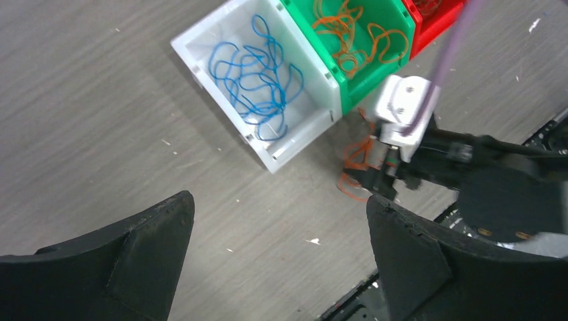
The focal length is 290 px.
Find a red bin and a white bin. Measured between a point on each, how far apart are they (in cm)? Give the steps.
Red bin: pixel (435, 23), depth ≈ 37.9 cm
White bin: pixel (312, 113), depth ≈ 39.7 cm
Gap in the image plane ≈ 19.8 cm
Depth gap = 39.7 - 37.9 = 1.8 cm
Total distance = √(gap in the image plane² + depth gap²) = √(19.8² + 1.8²) = 19.9 cm
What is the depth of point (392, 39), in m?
0.37
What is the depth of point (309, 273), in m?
0.42
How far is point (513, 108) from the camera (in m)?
0.47
